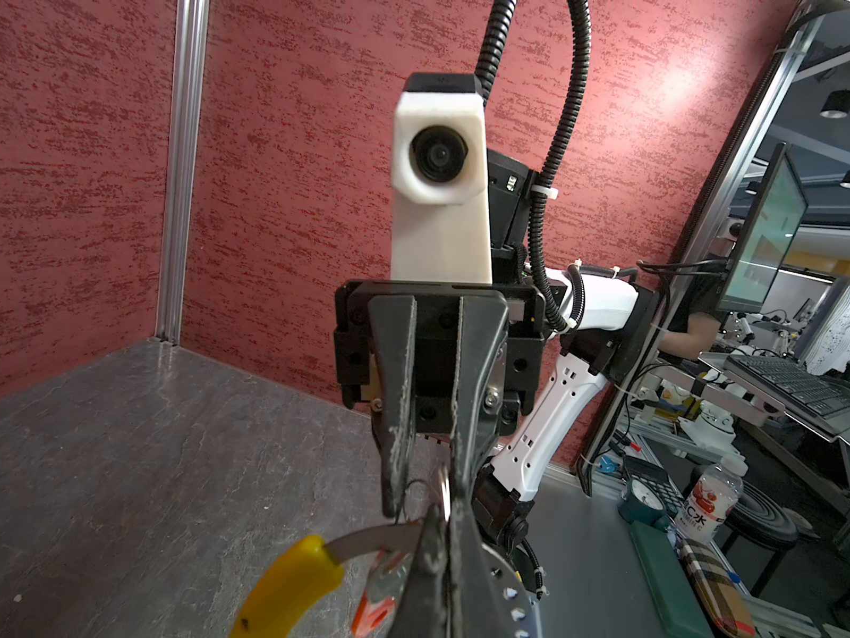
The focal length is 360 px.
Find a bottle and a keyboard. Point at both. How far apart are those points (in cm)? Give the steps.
Bottle: pixel (715, 493), depth ~ 69.4 cm
Keyboard: pixel (783, 377), depth ~ 55.7 cm
Offset in the image plane ~ 23.1 cm
Depth offset = 69.4 - 55.7 = 13.7 cm
Total distance = sqrt(offset in the image plane**2 + depth offset**2) = sqrt(23.1**2 + 13.7**2) = 26.9 cm
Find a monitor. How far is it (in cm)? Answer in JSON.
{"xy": [779, 202], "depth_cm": 57.0}
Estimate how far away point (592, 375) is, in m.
0.471
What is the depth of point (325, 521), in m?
0.537
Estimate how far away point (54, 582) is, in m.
0.374
